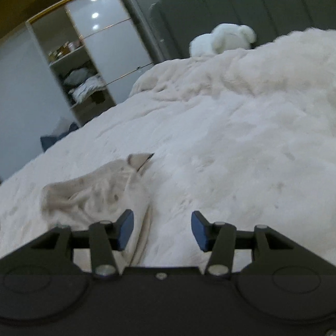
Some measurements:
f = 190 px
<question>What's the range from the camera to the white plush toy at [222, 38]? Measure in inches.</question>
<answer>27.8 inches.</answer>
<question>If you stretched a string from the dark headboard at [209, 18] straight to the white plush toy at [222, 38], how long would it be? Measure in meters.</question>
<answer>0.277 meters.</answer>
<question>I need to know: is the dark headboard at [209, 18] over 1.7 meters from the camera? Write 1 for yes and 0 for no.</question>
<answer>0</answer>
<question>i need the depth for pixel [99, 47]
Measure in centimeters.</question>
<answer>151.7 centimeters.</answer>
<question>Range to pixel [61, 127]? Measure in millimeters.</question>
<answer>1863 millimeters.</answer>
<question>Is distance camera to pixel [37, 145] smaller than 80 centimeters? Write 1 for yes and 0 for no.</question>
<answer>0</answer>
